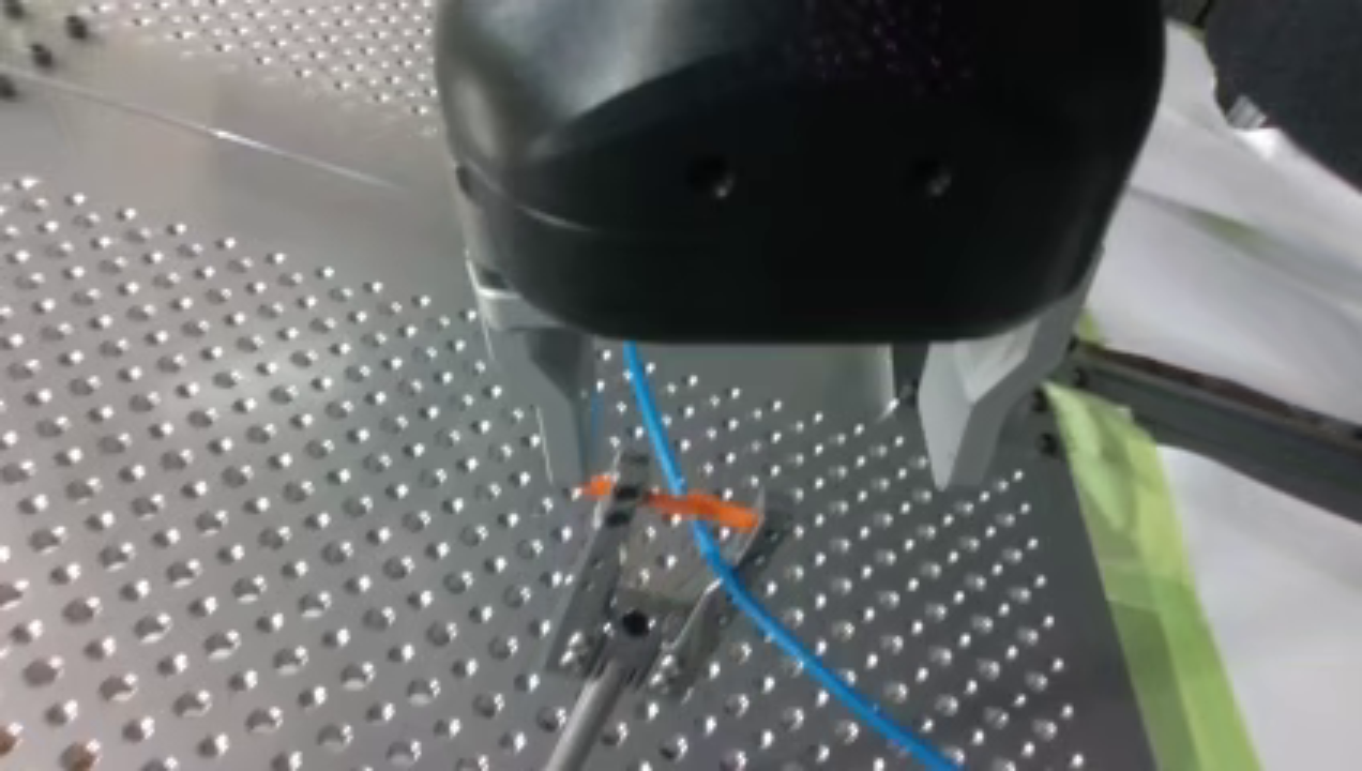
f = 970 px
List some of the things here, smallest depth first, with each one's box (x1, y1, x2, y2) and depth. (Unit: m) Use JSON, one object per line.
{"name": "metal clamp", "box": [543, 453, 793, 771], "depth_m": 0.197}
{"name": "green tape", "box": [1047, 386, 1259, 771], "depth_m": 0.400}

